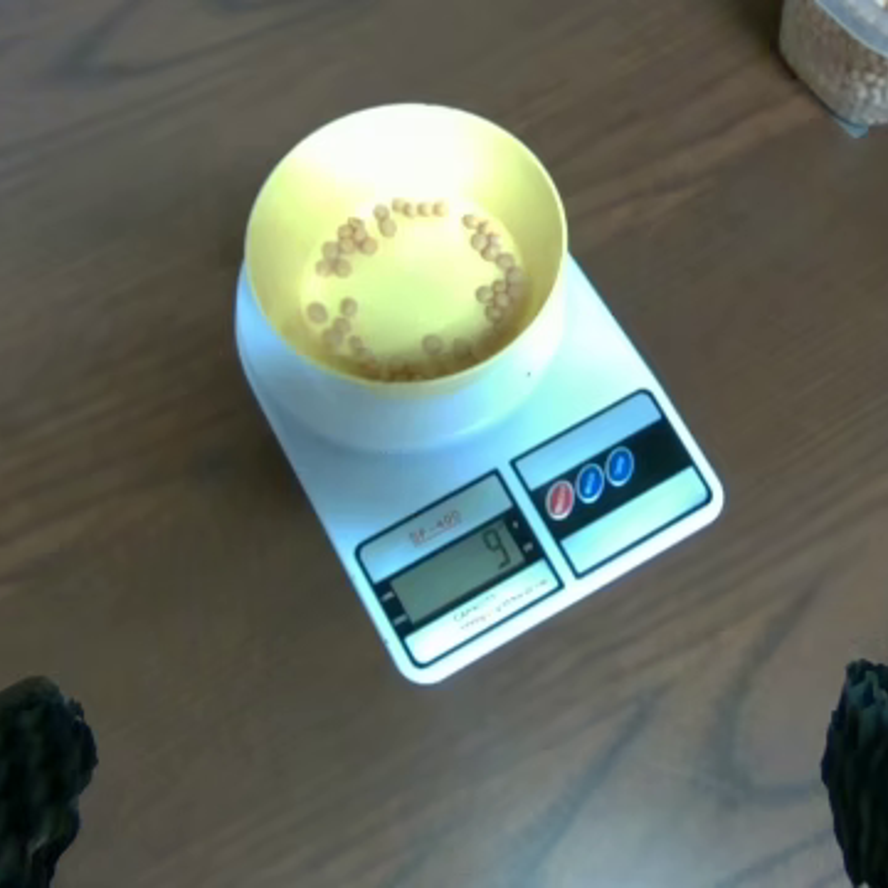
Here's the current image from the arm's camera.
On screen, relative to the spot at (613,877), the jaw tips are higher.
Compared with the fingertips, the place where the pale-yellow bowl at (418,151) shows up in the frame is higher.
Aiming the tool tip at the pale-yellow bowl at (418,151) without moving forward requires 18 millimetres to the left and 35 millimetres up.
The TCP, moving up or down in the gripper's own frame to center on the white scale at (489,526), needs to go 102 millimetres down.
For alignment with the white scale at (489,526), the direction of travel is right.
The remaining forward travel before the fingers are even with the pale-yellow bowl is 279 millimetres.
